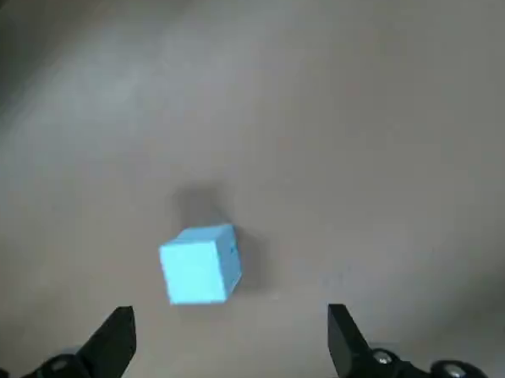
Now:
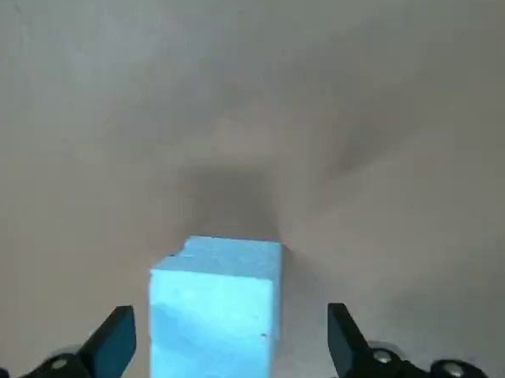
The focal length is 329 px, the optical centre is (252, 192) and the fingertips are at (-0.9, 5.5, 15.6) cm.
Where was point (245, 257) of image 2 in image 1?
[209, 233]
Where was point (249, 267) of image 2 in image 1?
[208, 236]
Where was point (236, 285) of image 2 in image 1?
[200, 246]
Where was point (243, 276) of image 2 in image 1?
[203, 241]
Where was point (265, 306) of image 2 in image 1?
[215, 254]
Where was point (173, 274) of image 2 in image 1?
[171, 247]
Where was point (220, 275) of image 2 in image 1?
[193, 243]
